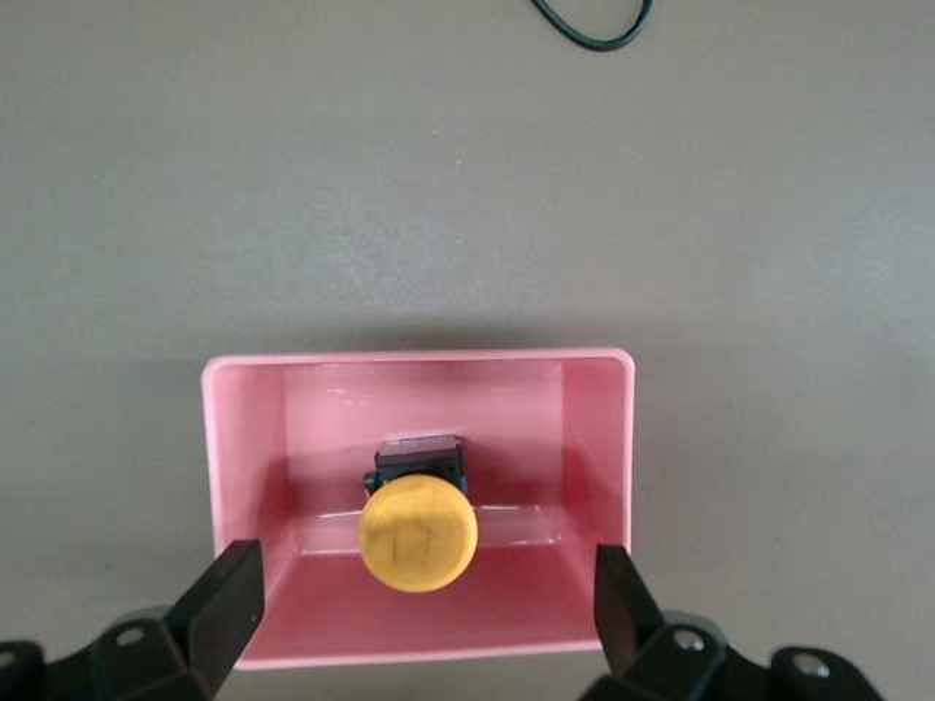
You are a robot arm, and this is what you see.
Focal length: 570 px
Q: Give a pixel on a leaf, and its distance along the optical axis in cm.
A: The camera can't see the leaf from here.
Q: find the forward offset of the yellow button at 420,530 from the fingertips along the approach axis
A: 1.9 centimetres
